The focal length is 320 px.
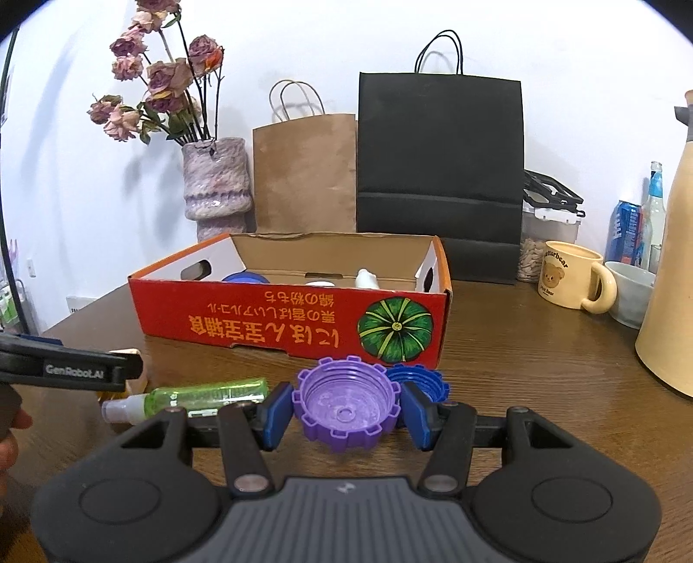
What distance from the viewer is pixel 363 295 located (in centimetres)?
24.3

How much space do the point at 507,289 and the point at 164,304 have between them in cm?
45.1

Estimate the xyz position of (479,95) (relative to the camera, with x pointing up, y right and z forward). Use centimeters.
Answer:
(31.7, 19.2, 36.4)

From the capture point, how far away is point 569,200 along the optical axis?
1.283ft

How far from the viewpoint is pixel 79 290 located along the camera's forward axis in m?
0.892

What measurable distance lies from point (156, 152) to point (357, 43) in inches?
20.99

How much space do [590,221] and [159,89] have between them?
0.810m

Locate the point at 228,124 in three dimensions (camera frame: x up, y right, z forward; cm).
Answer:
(39.7, -25.1, 56.1)

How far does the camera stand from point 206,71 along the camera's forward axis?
0.318 metres

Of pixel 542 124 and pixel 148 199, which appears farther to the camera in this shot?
pixel 148 199

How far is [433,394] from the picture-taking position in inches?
8.31

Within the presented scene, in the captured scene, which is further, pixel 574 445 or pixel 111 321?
pixel 111 321

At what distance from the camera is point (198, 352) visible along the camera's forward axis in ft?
0.958

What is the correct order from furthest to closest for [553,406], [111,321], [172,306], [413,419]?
[111,321], [172,306], [553,406], [413,419]

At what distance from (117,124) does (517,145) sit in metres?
0.657

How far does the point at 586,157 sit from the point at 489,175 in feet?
0.881

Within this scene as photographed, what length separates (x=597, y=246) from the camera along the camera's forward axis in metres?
0.498

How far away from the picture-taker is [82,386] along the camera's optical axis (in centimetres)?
13.6

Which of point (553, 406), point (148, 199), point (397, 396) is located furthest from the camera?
point (148, 199)

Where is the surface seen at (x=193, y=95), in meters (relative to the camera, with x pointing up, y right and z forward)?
(0.419, -0.297, 0.462)

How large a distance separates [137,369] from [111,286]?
35.13 inches

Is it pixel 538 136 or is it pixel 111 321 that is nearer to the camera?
pixel 111 321

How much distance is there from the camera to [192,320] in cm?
29.3
